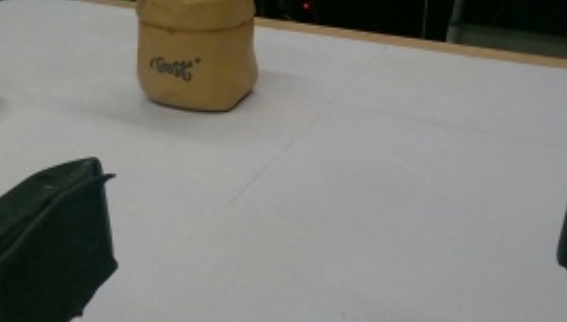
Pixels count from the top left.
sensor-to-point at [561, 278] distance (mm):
184
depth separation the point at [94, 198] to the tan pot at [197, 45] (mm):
210
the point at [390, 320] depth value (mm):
169
